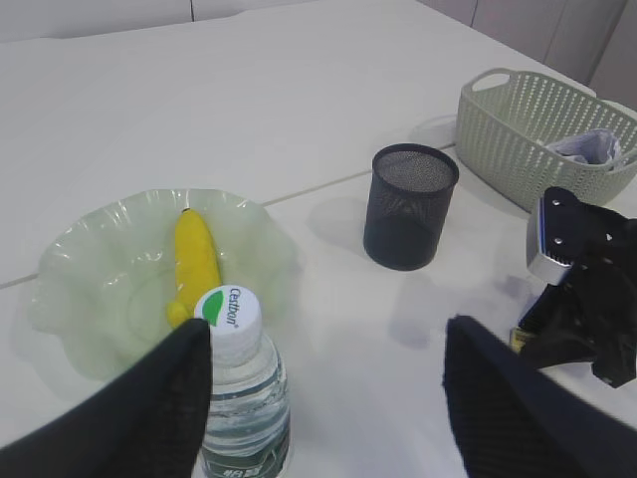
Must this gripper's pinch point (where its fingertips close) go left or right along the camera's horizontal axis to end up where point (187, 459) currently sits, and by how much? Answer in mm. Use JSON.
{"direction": "left", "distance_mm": 30}

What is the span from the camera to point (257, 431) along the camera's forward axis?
0.898ft

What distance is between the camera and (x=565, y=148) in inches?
23.98

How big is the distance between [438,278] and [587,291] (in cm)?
17.4

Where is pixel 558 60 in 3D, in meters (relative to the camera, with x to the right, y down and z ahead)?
(0.840, -0.569, 1.737)

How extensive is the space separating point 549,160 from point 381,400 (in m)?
0.313

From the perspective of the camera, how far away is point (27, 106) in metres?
0.708

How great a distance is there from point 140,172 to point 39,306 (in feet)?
0.814

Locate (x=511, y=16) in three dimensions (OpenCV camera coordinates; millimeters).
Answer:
(566, -610, 1463)

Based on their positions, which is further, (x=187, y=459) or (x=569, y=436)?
(x=187, y=459)

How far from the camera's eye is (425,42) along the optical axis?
961mm

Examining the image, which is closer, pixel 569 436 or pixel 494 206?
pixel 569 436

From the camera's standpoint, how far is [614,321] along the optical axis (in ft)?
1.057

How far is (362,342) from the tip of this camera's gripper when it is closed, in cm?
32.8

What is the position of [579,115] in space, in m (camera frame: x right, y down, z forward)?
(0.337, -0.139, 0.641)

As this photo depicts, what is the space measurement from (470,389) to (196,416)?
5.9 centimetres

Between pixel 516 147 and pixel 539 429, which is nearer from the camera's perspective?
pixel 539 429

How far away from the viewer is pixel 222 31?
94.9 centimetres

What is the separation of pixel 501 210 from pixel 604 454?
55.5 centimetres

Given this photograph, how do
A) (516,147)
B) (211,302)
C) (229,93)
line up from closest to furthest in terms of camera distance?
(211,302) → (516,147) → (229,93)

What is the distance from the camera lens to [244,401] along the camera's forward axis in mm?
260

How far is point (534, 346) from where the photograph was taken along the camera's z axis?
15.11 inches

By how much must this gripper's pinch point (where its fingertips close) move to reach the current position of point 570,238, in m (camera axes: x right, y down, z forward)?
(0.172, -0.020, 0.222)

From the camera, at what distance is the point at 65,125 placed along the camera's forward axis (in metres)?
0.674

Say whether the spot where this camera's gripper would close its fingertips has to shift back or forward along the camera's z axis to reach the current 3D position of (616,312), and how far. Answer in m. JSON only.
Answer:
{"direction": "forward", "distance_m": 0.199}

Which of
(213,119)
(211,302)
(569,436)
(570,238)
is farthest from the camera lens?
(213,119)

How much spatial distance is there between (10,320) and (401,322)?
351 mm
